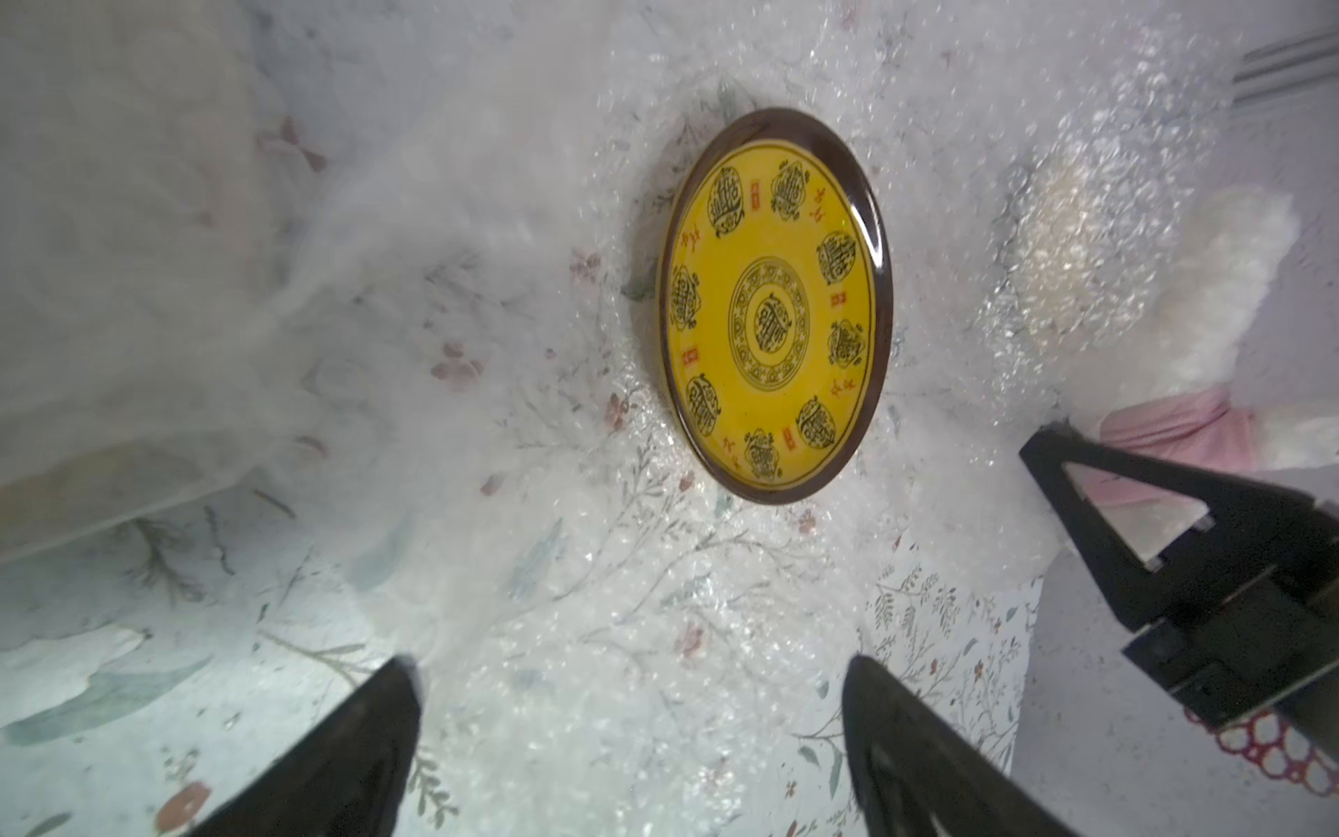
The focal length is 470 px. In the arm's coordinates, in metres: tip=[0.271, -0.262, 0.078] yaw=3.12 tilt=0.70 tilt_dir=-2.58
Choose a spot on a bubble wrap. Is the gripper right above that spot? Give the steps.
Bubble wrap: pixel (579, 579)
Where the gripper would land: (514, 563)
Error right in the image ≈ 0.023 m
Error up in the image ≈ -0.012 m
Image right, in the arm's axes = (cos(yaw), sin(yaw)) = (cos(3.12), sin(3.12)) = (-1.000, 0.022)
Image up, in the arm's axes = (-sin(yaw), cos(yaw)) = (-0.022, -1.000)
Move = error right · image right + error up · image up = 0.023 · (-1.000, 0.022) + (-0.012) · (-0.022, -1.000) = (-0.023, 0.013) m
Goal = tip + move = (0.271, -0.262) + (-0.023, 0.013) = (0.248, -0.249) m
Length of the move = √((-0.023)² + 0.013²) = 0.026 m
Lined up (within 0.02 m)? 0.026 ≥ 0.02, so no
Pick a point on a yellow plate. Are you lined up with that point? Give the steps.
Yellow plate: pixel (775, 304)
Where the gripper would land: (514, 563)
Error right in the image ≈ 0.117 m
Error up in the image ≈ 0.083 m
Image right, in the arm's axes = (cos(yaw), sin(yaw)) = (cos(3.12), sin(3.12)) = (-1.000, 0.022)
Image up, in the arm's axes = (-sin(yaw), cos(yaw)) = (-0.022, -1.000)
Move = error right · image right + error up · image up = 0.117 · (-1.000, 0.022) + 0.083 · (-0.022, -1.000) = (-0.119, -0.080) m
Goal = tip + move = (0.271, -0.262) + (-0.119, -0.080) = (0.152, -0.342) m
Length of the move = √((-0.119)² + (-0.080)²) = 0.143 m
Lined up (within 0.02 m)? 0.143 ≥ 0.02, so no
